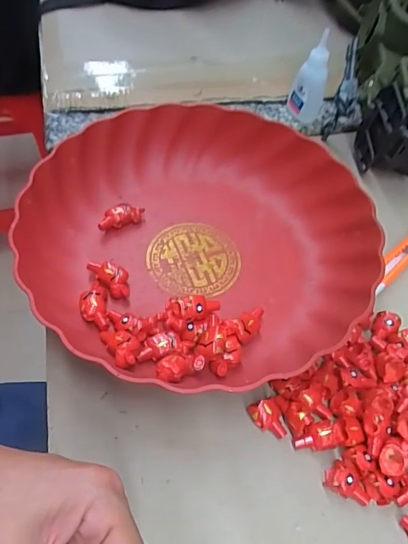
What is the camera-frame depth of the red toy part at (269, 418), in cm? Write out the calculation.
Opposite edges: (260, 399), (279, 439)
Real size across the view ~ 2.7 cm
Size in the image = sqrt((279 - 260)**2 + (439 - 399)**2) = 44 px
Focal length ~ 450 px
Distance = focal length * real size / size in the image = 450 * 2.7 / 44 = 27.6 cm
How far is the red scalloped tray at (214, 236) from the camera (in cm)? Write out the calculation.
Opposite edges: (7, 238), (385, 238)
Real size across the view ~ 27.4 cm
Size in the image = 385 - 7 = 378 px
Distance = focal length * real size / size in the image = 450 * 27.4 / 378 = 32.6 cm
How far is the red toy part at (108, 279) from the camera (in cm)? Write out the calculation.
Opposite edges: (93, 262), (124, 299)
Real size across the view ~ 3.5 cm
Size in the image = sqrt((124 - 93)**2 + (299 - 262)**2) = 48 px
Distance = focal length * real size / size in the image = 450 * 3.5 / 48 = 32.8 cm
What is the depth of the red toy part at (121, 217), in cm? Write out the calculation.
Opposite edges: (98, 223), (144, 210)
Real size across the view ~ 3.8 cm
Size in the image = sqrt((144 - 98)**2 + (223 - 210)**2) = 48 px
Distance = focal length * real size / size in the image = 450 * 3.8 / 48 = 35.6 cm
